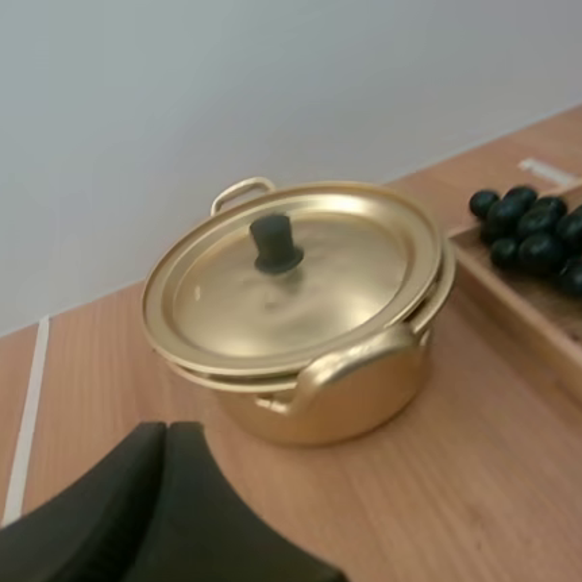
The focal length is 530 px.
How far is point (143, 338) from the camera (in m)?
0.426
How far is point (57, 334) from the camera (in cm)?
47.7
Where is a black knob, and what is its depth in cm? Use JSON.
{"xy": [280, 255], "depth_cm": 28.3}
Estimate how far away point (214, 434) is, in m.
0.319
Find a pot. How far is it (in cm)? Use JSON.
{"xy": [295, 304], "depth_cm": 26.5}
